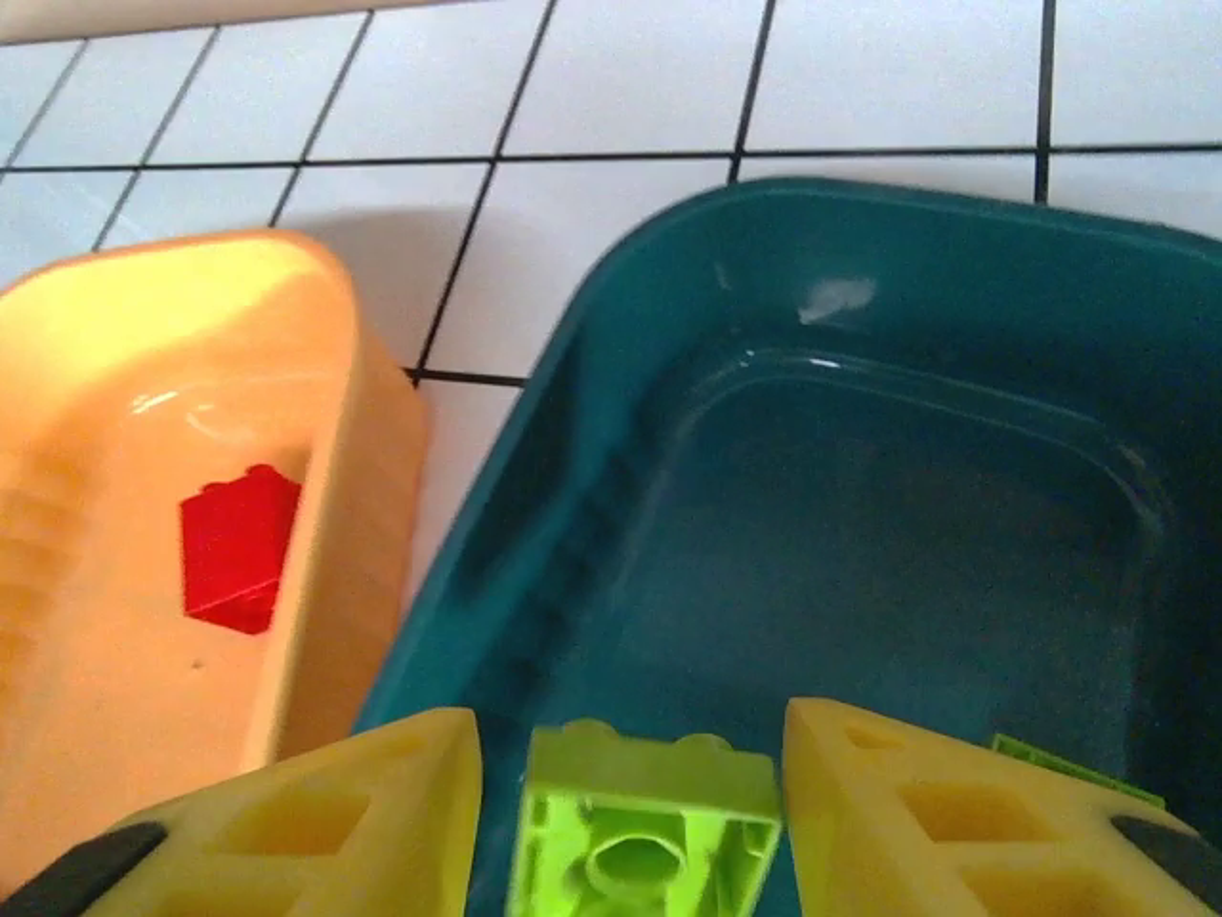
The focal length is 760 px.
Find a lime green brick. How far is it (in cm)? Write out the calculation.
Position in the image: (638, 826)
Opposite edges: (520, 818), (781, 818)
Size in pixels = 781 - 520 = 261 px
Real size ≈ 3.1 cm
Distance = focal length · real size / size in pixels = 760 · 3.1 / 261 = 9.0 cm
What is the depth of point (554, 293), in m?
0.27
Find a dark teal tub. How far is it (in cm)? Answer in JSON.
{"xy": [860, 444], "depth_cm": 21.5}
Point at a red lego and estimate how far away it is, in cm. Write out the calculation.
Position in the image: (239, 520)
Opposite edges: (212, 621), (246, 470)
Size in pixels = √((246 - 212)² + (621 - 470)²) = 155 px
Real size ≈ 4.6 cm
Distance = focal length · real size / size in pixels = 760 · 4.6 / 155 = 22.6 cm
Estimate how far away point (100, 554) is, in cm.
27.3
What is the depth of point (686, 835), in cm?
9.2
